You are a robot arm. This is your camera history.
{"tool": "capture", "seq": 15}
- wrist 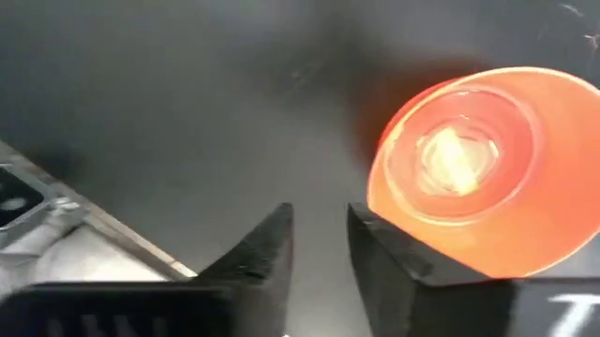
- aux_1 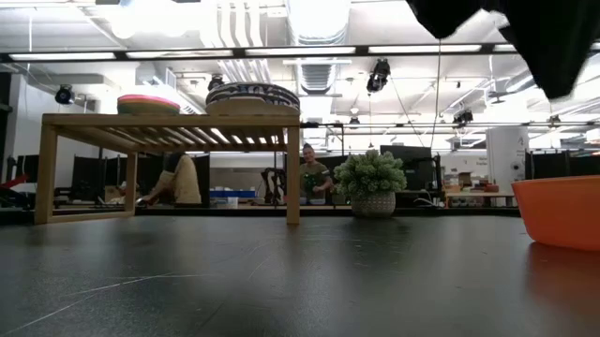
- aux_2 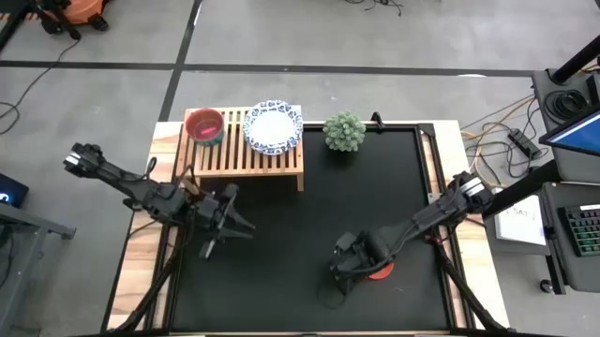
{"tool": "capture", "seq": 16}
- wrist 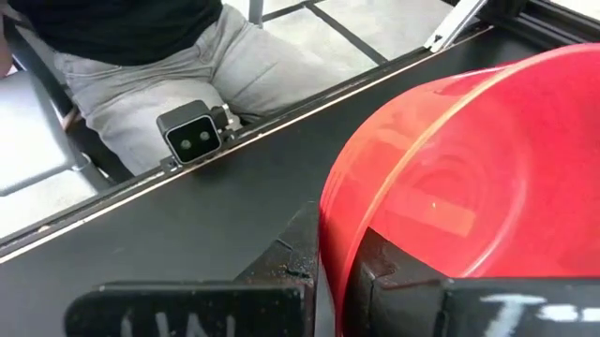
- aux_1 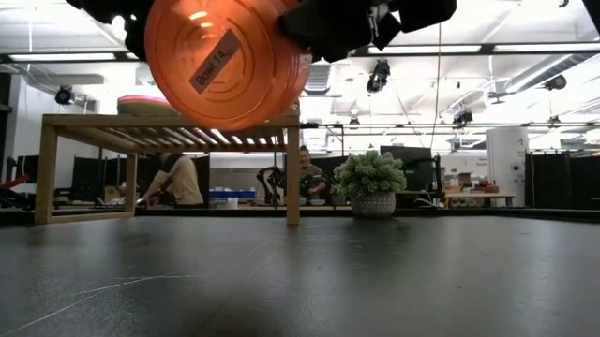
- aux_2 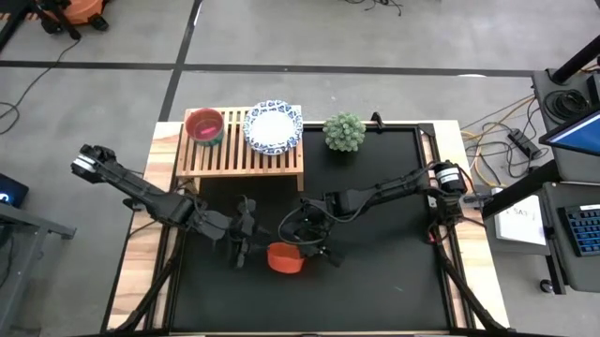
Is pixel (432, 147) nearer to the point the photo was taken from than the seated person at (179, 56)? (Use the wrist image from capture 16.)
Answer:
Yes
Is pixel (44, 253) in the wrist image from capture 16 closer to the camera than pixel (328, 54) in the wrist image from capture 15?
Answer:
No
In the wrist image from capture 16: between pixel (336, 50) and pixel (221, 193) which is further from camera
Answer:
Pixel (336, 50)
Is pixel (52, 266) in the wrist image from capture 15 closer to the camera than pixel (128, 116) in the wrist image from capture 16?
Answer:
Yes
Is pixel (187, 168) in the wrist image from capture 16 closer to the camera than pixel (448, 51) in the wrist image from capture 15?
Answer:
No
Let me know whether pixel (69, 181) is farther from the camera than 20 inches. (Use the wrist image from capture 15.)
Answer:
No
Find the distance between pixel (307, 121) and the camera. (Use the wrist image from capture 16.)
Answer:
12.9 inches
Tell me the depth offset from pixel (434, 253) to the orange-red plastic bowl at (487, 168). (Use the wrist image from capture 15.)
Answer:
4.8 inches
